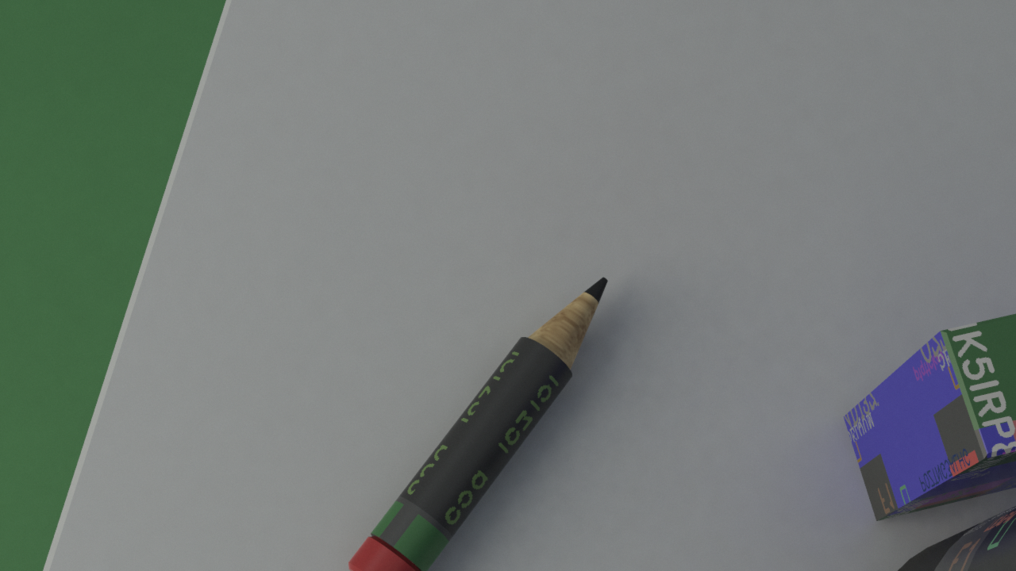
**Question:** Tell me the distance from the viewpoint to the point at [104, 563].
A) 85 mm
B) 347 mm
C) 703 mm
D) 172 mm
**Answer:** B) 347 mm

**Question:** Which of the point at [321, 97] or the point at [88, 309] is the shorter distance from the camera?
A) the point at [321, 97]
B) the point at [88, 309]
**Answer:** A) the point at [321, 97]

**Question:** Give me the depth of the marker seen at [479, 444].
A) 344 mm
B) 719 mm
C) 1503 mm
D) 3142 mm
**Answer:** A) 344 mm

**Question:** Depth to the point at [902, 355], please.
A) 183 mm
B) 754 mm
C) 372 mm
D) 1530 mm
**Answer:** C) 372 mm

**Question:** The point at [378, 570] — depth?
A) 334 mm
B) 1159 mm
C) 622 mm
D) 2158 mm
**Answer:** A) 334 mm

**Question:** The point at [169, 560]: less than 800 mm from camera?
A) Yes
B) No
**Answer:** A) Yes

